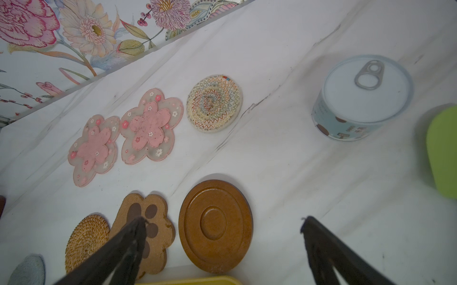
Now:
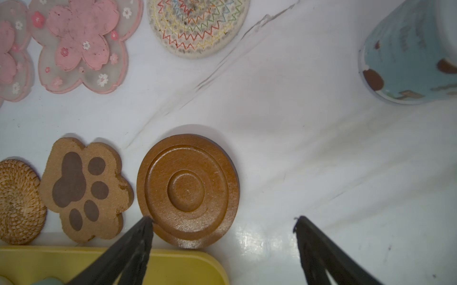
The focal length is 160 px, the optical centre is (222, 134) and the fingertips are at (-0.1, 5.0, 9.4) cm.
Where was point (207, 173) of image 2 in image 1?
[227, 206]
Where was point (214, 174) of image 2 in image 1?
[232, 206]
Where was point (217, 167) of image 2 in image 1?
[233, 200]
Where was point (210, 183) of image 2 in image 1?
[230, 214]
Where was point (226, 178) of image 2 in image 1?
[240, 207]
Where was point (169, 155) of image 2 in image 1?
[200, 196]
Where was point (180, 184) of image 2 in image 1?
[209, 218]
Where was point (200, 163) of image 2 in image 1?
[222, 199]
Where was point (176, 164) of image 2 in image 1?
[205, 202]
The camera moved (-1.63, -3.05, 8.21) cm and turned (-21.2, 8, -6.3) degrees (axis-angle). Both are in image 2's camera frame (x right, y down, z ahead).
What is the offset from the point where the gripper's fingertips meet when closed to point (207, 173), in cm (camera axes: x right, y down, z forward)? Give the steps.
Same point in image 1: (227, 206)
Lens distortion: small, but non-square pixels can throw off triangulation
Depth ~ 15.7 cm
Right of the camera ~ -1.5 cm
Down from the camera ~ 3.6 cm
Offset = (right, down, depth) - fingertips = (-1.5, 3.6, 15.7) - (-0.1, 5.0, 9.4) = (-1.4, -1.4, 6.3) cm
Would the fingertips close on that exact spot? no
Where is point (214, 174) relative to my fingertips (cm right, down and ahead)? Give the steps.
Same point in image 1: (232, 206)
Lens distortion: small, but non-square pixels can throw off triangulation
Depth ~ 15.6 cm
Right of the camera ~ -0.8 cm
Down from the camera ~ 3.6 cm
Offset = (right, down, depth) - fingertips = (-0.8, 3.6, 15.6) - (-0.1, 5.0, 9.4) = (-0.7, -1.4, 6.2) cm
Would the fingertips close on that exact spot? no
